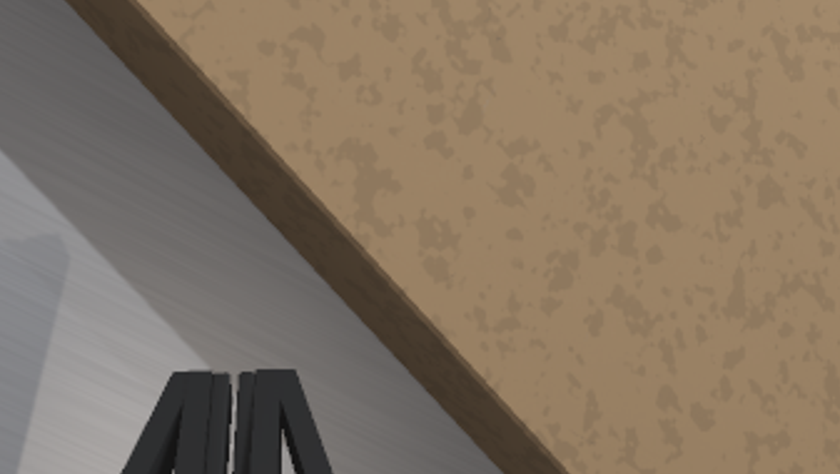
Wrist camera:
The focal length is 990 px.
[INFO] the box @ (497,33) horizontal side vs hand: right
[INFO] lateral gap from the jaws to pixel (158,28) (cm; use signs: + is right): -1.5
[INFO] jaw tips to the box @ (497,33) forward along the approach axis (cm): 8.2
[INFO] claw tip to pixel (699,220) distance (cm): 11.5
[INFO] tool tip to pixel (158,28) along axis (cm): 6.4
